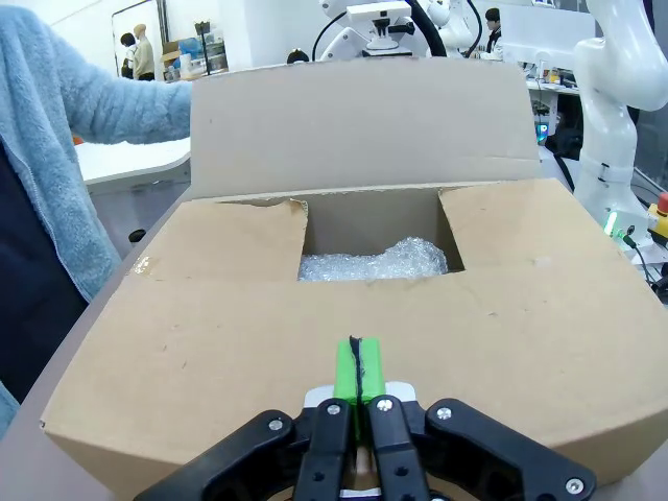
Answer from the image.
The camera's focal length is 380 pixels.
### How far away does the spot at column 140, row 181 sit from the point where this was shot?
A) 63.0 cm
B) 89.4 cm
B)

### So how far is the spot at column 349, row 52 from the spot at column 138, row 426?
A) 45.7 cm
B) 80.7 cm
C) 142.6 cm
A)

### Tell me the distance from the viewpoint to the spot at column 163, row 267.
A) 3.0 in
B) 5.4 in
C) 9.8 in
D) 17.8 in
C)

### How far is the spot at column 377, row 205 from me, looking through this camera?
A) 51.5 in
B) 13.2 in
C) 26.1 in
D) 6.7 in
B)

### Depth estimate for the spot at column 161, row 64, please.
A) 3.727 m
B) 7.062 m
A)

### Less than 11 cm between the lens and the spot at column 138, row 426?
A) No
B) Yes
A)

